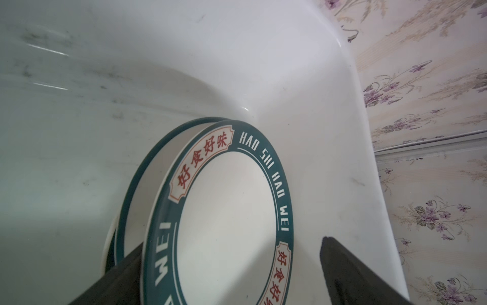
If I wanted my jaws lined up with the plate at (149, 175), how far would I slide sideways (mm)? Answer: Left 67 mm
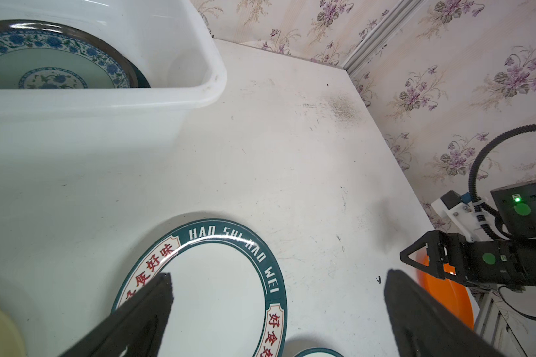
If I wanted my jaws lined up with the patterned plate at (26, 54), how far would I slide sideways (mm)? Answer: Left 279 mm
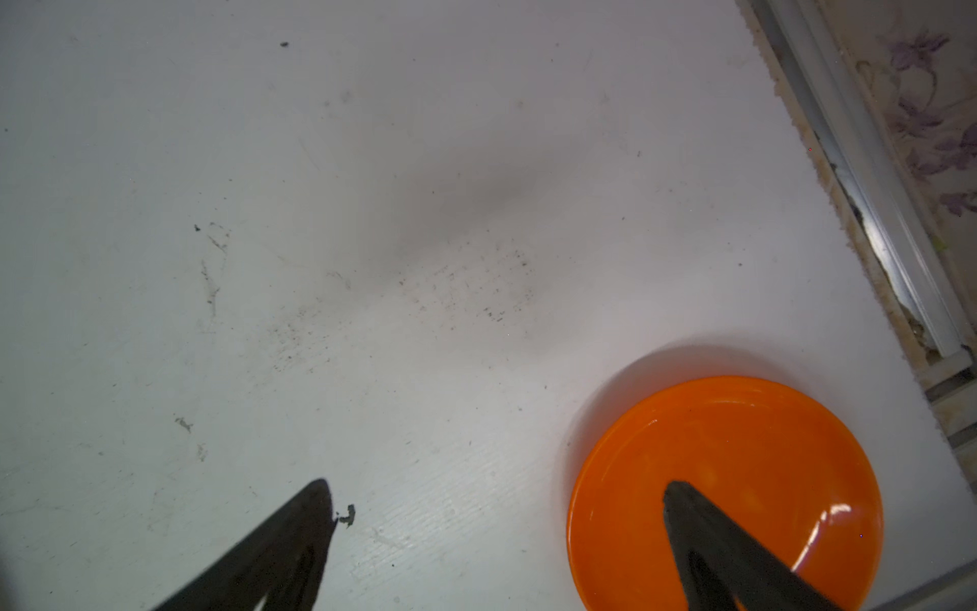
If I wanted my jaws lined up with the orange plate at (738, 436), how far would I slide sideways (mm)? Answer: Right 124 mm
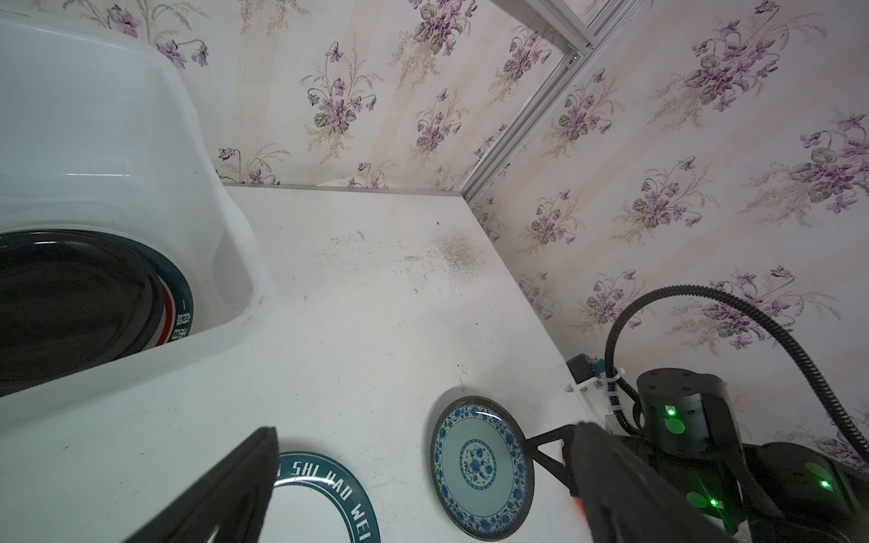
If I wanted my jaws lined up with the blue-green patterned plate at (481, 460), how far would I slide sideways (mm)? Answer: Right 71 mm
